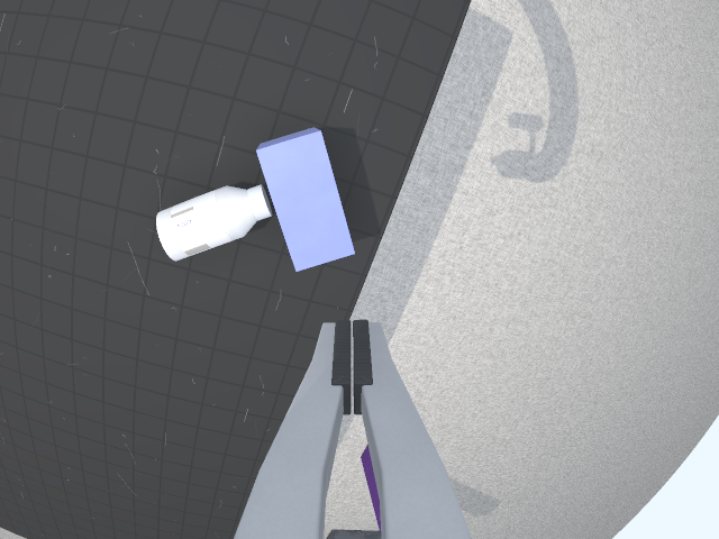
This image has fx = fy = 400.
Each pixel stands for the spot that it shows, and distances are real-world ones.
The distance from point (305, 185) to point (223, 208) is 74 millimeters.
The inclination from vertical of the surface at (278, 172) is 90°.
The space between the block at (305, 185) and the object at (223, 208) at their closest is 8 millimeters.
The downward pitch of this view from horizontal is 65°.
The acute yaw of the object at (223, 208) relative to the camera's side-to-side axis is 15°.
